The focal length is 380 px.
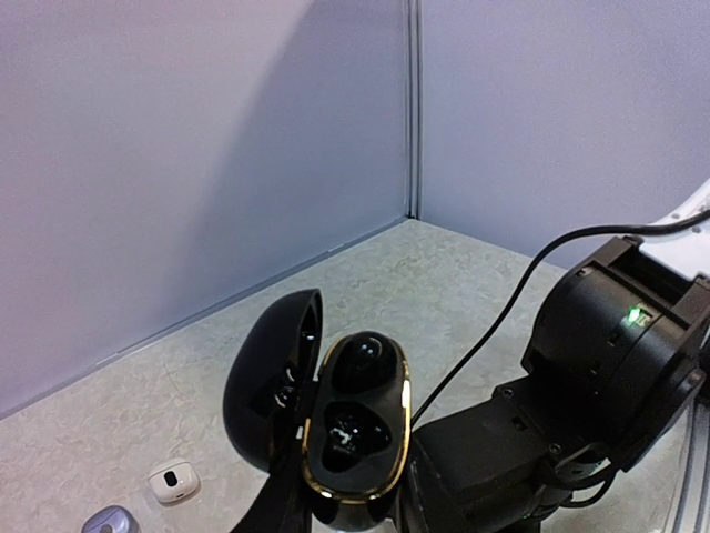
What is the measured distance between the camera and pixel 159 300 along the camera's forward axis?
572mm

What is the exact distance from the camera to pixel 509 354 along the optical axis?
49.6 centimetres

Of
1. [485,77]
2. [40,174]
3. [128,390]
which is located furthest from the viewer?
[485,77]

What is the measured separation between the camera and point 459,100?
800mm

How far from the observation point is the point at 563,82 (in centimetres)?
61.1

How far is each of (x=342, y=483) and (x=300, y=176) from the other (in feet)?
2.248

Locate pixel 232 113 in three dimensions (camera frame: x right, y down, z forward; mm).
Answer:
(-195, -241, 566)

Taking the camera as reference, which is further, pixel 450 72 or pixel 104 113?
pixel 450 72

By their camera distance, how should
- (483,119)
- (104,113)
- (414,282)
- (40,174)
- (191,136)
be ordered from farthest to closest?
1. (483,119)
2. (414,282)
3. (191,136)
4. (104,113)
5. (40,174)

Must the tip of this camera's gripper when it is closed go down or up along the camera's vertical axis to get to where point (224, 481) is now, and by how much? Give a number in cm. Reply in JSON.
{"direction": "down", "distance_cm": 18.2}

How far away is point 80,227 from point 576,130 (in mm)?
882

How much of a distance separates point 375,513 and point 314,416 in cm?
2.5

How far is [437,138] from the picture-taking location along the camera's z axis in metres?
0.885

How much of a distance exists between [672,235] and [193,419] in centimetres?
49.8

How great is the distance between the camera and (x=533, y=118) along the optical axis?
69.0 centimetres

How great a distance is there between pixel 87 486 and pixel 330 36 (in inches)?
32.17

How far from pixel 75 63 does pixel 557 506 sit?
0.669m

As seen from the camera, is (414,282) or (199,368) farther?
(414,282)

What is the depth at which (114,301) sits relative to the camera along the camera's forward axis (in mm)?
513

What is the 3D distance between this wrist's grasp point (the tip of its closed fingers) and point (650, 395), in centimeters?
11.7

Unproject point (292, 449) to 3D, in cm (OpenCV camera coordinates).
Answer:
(-1.3, 4.0, 7.3)

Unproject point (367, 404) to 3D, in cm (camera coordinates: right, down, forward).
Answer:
(0.4, 3.3, 8.3)

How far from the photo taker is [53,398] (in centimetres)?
42.1

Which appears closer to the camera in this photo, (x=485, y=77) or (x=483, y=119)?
(x=485, y=77)

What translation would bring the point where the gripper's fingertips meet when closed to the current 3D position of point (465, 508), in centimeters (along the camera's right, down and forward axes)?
(4.6, 4.8, 3.4)

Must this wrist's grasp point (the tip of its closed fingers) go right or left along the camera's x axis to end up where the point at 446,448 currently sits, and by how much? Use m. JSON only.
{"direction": "right", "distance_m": 0.038}

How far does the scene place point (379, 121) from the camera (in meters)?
0.822
